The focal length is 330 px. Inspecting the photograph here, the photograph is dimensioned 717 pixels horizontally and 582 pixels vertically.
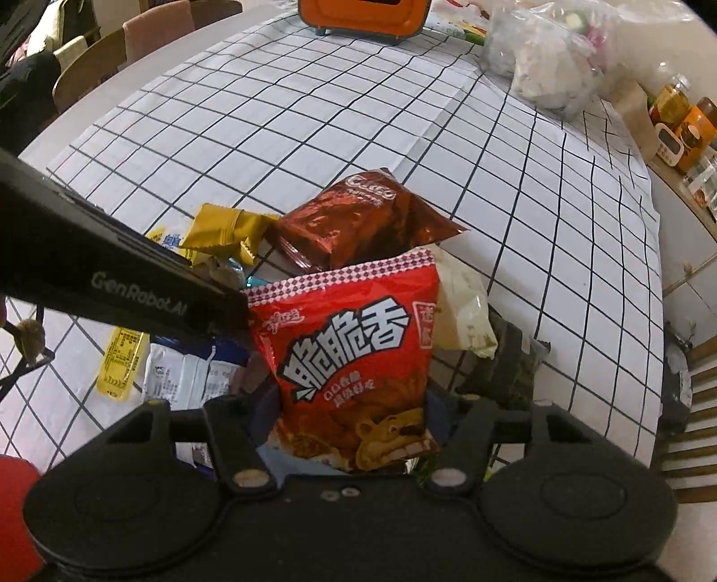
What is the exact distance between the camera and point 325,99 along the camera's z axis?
0.298m

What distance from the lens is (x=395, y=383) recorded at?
0.415ft

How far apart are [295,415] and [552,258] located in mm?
241

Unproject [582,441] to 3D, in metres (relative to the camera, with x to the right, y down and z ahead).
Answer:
(0.057, 0.034, 0.063)

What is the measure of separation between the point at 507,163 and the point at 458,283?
0.702 feet

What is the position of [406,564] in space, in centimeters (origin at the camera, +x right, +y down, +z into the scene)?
(0.8, 3.8, 3.7)

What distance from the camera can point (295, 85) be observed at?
30.7 centimetres

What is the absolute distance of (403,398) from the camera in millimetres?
125

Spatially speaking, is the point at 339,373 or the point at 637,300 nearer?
the point at 339,373

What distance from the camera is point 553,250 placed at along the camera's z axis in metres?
0.251

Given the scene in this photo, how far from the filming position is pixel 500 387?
0.165m

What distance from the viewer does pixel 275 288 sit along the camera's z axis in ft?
0.474

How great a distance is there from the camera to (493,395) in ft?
0.542

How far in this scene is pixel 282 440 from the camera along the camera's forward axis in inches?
5.08

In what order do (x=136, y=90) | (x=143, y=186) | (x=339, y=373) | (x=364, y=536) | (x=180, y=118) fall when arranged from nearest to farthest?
(x=364, y=536)
(x=339, y=373)
(x=143, y=186)
(x=180, y=118)
(x=136, y=90)

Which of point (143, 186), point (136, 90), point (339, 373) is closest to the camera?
point (339, 373)

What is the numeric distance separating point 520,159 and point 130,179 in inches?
15.07

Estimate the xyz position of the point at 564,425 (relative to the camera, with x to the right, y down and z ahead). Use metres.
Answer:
(0.056, 0.032, 0.071)

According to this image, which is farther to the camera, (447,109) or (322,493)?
(447,109)

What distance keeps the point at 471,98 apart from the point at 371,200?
0.967ft

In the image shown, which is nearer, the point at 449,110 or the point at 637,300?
the point at 637,300

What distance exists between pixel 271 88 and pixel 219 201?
175 millimetres

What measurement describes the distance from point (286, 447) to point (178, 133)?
0.962ft
